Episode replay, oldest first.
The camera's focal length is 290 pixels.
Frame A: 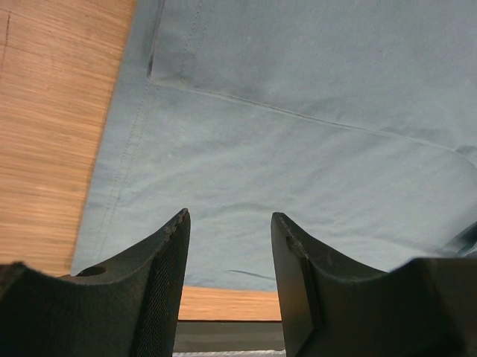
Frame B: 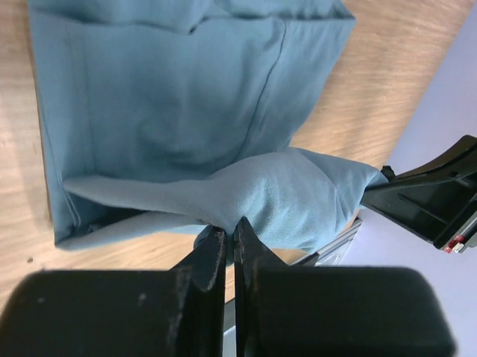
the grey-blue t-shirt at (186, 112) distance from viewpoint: 24.6 cm.
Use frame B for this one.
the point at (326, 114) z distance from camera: 39.7 cm.
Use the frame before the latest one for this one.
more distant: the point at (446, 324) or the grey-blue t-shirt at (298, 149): The grey-blue t-shirt at (298, 149).
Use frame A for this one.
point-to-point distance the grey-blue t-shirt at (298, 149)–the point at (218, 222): 10.2 cm.
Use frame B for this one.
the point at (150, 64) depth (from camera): 20.5 cm.
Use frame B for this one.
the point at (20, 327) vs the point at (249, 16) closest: The point at (20, 327).
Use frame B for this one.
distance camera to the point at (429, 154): 64.8 cm.
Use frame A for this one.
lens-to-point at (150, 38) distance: 15.6 cm.
